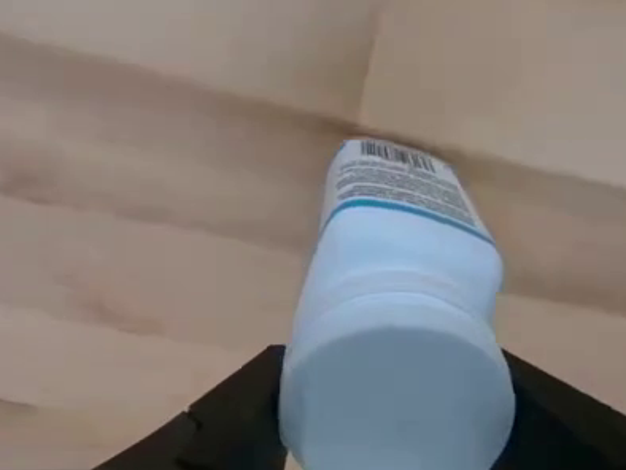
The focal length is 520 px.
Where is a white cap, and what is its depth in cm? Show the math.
Location: (398, 400)
Edge pixels: (280, 399), (513, 399)
Span in pixels = 513 - 280 = 233 px
True span ≈ 3.7 cm
Depth = focal length × true span / span in pixels = 520 × 3.7 / 233 = 8.3 cm
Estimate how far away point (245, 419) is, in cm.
7.2
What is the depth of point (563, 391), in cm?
8.2
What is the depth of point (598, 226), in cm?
17.4
